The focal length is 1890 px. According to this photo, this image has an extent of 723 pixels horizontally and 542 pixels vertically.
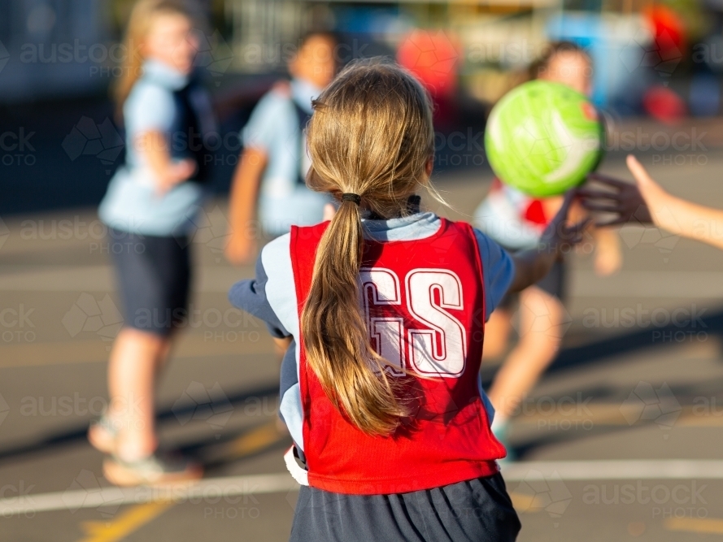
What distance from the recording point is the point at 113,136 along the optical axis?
42.4 m

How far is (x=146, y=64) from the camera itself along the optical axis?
31.3ft

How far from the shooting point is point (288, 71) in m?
60.4

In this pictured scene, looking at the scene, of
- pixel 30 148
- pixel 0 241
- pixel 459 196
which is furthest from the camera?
pixel 30 148

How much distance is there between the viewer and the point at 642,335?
15.6 m

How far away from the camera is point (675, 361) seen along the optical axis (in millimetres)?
14125

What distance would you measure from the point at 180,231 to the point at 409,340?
197 inches

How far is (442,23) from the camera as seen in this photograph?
74.7m

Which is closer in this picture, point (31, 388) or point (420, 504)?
point (420, 504)

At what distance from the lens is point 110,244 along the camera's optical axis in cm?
981

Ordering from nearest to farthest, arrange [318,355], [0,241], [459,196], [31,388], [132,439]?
[318,355]
[132,439]
[31,388]
[0,241]
[459,196]

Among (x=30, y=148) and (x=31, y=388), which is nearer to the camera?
(x=31, y=388)

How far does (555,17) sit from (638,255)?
3711cm

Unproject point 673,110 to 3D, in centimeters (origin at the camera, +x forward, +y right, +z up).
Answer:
(5844, 967, 496)

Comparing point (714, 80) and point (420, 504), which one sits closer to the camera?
point (420, 504)

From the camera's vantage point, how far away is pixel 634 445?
1081 centimetres

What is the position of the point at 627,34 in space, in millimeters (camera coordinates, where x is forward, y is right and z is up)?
(58946, 8306, 7392)

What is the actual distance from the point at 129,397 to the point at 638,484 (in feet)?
8.69

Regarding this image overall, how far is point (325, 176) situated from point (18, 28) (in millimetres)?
42239

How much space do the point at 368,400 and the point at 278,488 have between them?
17.2 feet

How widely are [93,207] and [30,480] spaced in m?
18.8

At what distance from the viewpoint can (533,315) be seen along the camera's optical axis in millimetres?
10463

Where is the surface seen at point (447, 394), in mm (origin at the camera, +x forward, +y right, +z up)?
(4612, 211, -302)
